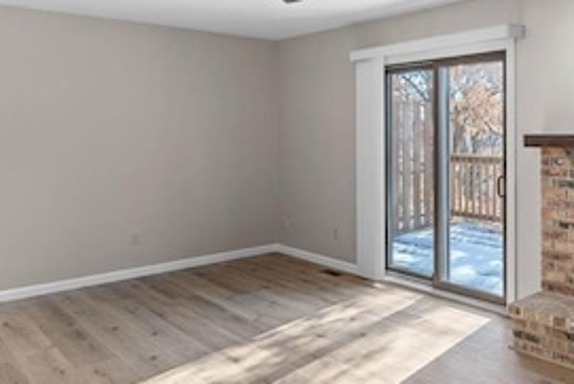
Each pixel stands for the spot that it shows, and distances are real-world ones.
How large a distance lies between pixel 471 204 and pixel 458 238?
41cm

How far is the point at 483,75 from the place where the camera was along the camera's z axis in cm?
429

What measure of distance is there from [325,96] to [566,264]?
3168 millimetres

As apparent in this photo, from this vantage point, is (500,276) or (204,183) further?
(204,183)

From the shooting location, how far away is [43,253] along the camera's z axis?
219 inches

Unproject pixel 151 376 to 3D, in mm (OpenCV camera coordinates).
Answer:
(-742, 1062, 3671)

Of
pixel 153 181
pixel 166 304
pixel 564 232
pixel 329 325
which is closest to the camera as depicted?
pixel 564 232

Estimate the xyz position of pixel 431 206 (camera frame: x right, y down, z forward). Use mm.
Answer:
(1350, 129, 4941)

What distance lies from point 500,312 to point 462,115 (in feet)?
5.42

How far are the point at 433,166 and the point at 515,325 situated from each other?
1781mm

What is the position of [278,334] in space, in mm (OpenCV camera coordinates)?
(-6, 981, 4158)

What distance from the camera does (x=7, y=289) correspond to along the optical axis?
5432mm

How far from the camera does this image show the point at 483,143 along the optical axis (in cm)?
441

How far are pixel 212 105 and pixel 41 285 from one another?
7.49 ft

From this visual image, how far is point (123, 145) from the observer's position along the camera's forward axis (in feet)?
19.0

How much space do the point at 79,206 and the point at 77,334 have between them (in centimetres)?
152

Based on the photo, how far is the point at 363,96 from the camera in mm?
5287

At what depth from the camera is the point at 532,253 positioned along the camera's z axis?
3.89m

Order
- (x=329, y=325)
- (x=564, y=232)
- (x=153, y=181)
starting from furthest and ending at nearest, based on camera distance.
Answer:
(x=153, y=181)
(x=329, y=325)
(x=564, y=232)

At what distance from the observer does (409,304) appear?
15.0ft

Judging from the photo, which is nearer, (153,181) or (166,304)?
(166,304)

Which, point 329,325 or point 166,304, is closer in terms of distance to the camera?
point 329,325

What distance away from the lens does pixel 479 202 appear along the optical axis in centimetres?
461
